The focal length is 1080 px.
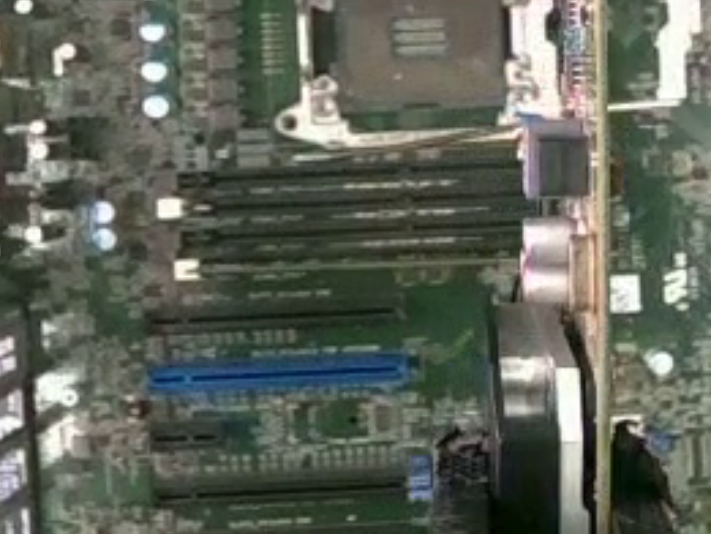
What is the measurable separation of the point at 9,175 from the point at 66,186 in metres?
0.019

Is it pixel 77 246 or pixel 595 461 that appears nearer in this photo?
pixel 595 461

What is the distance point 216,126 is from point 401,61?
68 mm

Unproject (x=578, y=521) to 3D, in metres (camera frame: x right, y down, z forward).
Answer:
(0.028, 0.031, 0.133)

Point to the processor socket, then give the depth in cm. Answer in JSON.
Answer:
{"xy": [404, 28], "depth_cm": 37.4}

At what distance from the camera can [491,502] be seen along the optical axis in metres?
0.136

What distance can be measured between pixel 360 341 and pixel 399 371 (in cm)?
1.8

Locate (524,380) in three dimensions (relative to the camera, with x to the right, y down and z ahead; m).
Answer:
(0.022, 0.014, 0.138)

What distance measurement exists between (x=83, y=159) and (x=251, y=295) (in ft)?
0.250

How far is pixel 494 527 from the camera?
13.5cm

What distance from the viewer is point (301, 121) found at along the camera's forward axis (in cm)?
38.1

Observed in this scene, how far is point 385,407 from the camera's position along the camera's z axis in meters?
0.390

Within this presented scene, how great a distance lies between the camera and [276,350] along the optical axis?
391mm

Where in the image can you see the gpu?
(554, 99)

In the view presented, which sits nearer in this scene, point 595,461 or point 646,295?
point 595,461

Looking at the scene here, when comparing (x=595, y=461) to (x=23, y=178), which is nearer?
(x=595, y=461)

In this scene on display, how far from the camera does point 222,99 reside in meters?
0.379

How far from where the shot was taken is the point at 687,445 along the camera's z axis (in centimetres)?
38.2

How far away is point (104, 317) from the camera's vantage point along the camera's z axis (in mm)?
397
